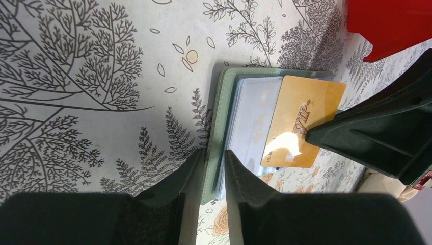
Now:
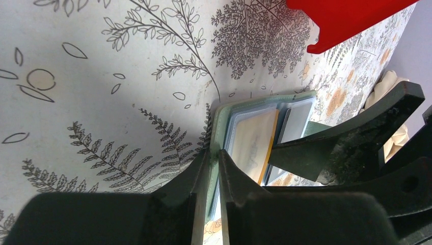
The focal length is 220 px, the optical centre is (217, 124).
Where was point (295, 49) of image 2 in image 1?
[330, 69]
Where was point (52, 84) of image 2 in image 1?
[195, 60]
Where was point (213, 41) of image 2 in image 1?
[279, 51]
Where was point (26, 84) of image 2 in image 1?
[185, 57]
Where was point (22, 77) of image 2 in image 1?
[185, 53]
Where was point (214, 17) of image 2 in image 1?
[283, 35]
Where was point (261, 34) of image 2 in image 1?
[309, 53]
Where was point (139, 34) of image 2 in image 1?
[242, 39]
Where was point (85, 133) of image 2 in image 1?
[199, 98]
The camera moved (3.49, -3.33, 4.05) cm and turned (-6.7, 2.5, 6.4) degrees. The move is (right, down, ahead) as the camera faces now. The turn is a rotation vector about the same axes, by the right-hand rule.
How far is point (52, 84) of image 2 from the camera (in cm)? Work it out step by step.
Same point in image 1: (195, 60)
Lens distortion: small
With the camera's turn undone = (195, 60) rotated by (6.7, -2.5, -6.4) degrees = (175, 34)
Shift in x = 175 − 52 = 123 px
Pixels from centre = 175 − 217 = -42 px
Depth = (focal length × move right − pixels from centre × move ahead) / shift = (220 × 3.49 − (-42) × 4.05) / 123 = (767.8 − (-170.1)) / 123 = 937.9 / 123 = 7.6 cm
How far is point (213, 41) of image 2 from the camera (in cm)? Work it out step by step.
Same point in image 1: (279, 51)
Lens distortion: small
With the camera's turn undone = (279, 51) rotated by (6.7, -2.5, -6.4) degrees = (261, 16)
Shift in x = 261 − 213 = 48 px
Pixels from centre = 261 − 217 = 44 px
Depth = (focal length × move right − pixels from centre × move ahead) / shift = (220 × 3.49 − 44 × 4.05) / 48 = (767.8 − 178.2) / 48 = 589.6 / 48 = 12.3 cm
